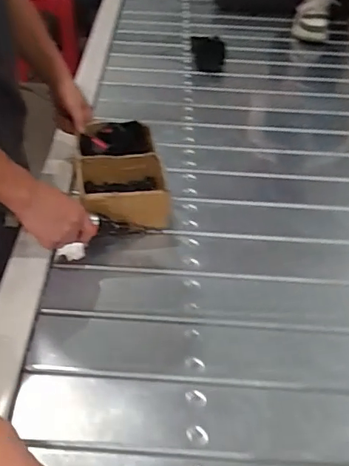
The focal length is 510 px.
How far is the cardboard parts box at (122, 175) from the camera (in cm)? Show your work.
Opposite edges: (132, 120), (132, 228)
Real span ≈ 20.2 cm
Span in pixels = 228 − 120 = 108 px
Distance from the camera = focal length × real span ÷ span in pixels = 510 × 20.2 ÷ 108 = 95.4 cm
